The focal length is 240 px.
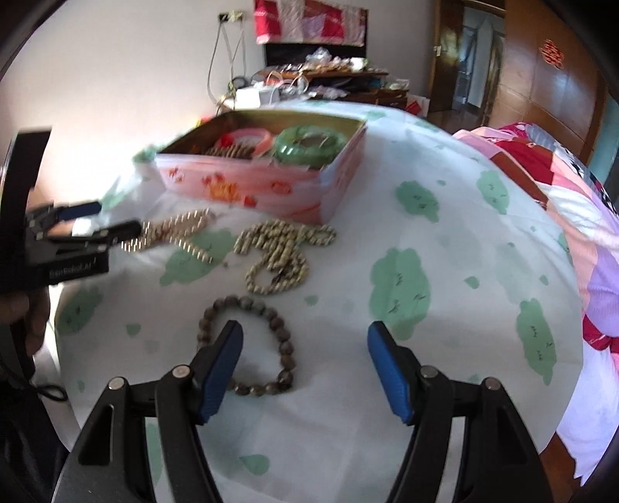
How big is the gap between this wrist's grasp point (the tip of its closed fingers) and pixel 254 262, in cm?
6.1

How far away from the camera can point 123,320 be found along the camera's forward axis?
12.9 cm

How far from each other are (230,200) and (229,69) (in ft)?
4.884

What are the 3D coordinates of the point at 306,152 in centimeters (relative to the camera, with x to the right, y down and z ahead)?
(0.3, -9.4, 18.5)

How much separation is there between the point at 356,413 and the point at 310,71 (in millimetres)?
1541

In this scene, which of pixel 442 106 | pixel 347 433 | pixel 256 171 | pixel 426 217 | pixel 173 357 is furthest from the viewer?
pixel 442 106

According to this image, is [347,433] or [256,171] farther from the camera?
[256,171]

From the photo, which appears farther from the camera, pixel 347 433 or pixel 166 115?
pixel 166 115

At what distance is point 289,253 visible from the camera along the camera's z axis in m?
0.162

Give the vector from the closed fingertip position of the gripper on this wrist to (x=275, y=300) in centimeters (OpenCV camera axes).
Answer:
(-1.7, -1.4, 1.4)

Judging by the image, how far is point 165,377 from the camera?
2.62 inches

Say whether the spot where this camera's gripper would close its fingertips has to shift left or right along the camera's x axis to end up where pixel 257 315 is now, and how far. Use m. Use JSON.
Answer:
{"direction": "left", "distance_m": 0.027}

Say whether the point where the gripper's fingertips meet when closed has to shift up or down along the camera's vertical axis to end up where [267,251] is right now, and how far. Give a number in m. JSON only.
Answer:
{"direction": "up", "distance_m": 0.045}

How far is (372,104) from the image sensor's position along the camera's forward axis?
1392 mm

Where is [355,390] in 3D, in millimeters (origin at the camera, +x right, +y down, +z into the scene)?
(27, 64, 106)

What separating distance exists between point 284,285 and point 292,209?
61 mm

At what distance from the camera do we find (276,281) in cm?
15.1

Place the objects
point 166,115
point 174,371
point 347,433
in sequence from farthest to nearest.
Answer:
point 166,115 → point 347,433 → point 174,371

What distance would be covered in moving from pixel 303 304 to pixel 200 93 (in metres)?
1.560

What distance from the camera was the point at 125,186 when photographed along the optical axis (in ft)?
0.743

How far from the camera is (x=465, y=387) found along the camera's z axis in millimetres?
65

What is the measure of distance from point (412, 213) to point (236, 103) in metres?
1.310

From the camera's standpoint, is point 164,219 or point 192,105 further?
point 192,105

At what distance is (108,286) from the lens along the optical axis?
5.74 inches

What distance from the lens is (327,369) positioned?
4.51 inches

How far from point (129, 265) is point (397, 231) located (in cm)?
22.3

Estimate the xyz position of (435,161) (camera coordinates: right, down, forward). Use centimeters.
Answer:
(16.8, -12.8, 24.4)
